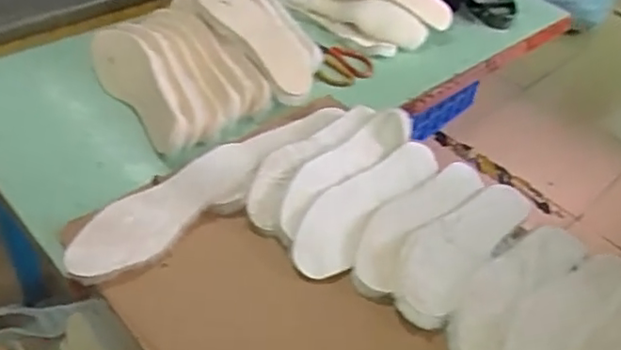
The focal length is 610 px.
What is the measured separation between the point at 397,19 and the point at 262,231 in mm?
598

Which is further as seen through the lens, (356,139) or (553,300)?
(356,139)

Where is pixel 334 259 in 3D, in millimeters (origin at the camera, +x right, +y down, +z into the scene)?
(30, 105, 759)

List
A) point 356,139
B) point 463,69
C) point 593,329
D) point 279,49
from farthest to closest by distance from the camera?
1. point 463,69
2. point 279,49
3. point 356,139
4. point 593,329

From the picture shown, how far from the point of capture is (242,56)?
3.317ft

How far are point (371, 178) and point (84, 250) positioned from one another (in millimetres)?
390

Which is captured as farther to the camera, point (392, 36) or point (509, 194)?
point (392, 36)

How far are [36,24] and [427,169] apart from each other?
29.17 inches

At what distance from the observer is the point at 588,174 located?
6.703ft

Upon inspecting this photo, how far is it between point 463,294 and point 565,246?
18.6 cm

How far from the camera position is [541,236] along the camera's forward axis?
0.842 meters

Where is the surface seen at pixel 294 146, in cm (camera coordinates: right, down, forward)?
(-2.4, -4.2, 88.4)

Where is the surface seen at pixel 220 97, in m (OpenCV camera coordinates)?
(-0.141, -0.122, 0.956)

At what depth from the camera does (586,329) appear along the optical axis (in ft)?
2.301

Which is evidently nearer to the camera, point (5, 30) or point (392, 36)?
point (5, 30)

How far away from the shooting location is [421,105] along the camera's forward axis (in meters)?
1.074

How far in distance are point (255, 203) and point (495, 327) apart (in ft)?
1.096

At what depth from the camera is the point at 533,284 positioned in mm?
755

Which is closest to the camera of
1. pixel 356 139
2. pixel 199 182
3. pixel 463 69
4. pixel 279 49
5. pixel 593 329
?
pixel 593 329

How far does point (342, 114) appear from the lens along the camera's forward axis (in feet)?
3.111

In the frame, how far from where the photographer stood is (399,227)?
800 mm

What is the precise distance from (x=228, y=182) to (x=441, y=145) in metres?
1.406

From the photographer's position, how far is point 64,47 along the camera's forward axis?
107.0cm
